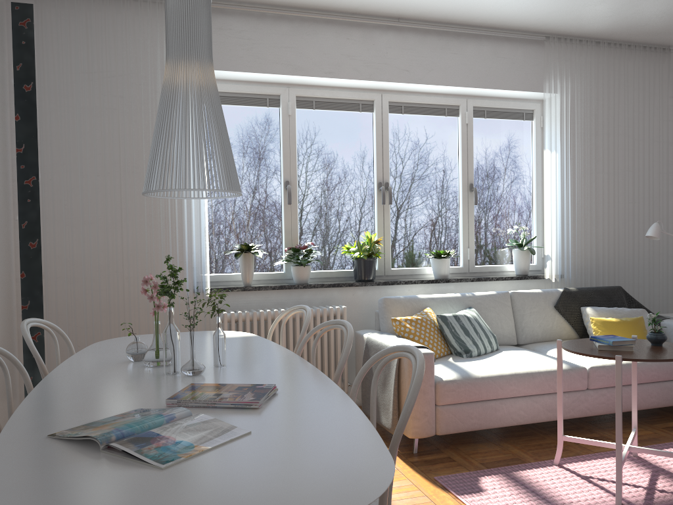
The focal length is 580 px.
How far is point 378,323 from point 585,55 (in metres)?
2.84

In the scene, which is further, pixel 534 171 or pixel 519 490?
pixel 534 171

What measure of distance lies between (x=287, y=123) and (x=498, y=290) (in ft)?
7.04

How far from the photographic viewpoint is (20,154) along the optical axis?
3722mm

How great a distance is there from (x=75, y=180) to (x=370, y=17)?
7.88 feet

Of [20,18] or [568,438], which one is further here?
[20,18]

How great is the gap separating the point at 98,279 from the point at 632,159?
4376 millimetres

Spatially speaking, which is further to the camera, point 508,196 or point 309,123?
point 508,196

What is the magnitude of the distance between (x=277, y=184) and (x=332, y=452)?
11.1ft

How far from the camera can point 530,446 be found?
11.3 ft

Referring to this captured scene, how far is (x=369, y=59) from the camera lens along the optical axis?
437 centimetres

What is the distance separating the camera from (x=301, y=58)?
4.22m

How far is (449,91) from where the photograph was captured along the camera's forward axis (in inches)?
186

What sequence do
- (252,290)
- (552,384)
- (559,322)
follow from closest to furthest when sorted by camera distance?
(552,384) < (252,290) < (559,322)

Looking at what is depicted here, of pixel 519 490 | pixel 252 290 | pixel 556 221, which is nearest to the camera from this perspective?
pixel 519 490

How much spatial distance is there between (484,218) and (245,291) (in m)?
2.16

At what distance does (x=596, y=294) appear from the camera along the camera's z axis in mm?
4600

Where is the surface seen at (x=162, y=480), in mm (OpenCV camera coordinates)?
(-331, 414, 1106)

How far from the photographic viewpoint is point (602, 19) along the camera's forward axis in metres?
4.47

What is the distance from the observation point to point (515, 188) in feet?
16.6

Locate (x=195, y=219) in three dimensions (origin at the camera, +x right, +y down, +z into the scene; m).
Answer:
(-0.95, -0.29, 3.95)

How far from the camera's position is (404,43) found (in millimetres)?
4455

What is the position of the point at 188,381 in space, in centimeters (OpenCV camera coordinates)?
(-49, 39, 194)
